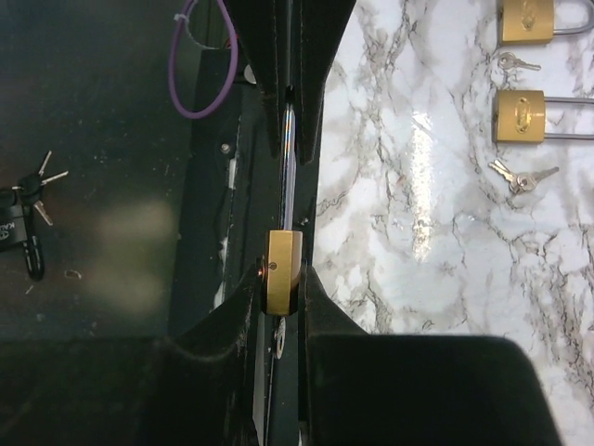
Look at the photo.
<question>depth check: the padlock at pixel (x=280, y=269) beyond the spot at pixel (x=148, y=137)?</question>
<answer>no</answer>
